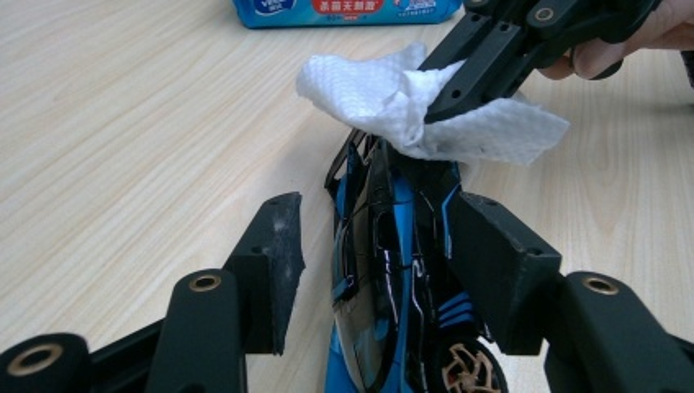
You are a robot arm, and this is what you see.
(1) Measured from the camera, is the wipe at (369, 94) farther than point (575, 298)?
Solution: yep
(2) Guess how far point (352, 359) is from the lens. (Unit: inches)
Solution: 3.8 in
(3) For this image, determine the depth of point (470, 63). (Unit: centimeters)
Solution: 11.4 cm
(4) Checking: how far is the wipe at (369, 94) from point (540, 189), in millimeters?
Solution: 139 mm
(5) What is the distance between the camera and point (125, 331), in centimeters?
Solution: 15.0 cm
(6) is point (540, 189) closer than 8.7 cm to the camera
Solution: nope
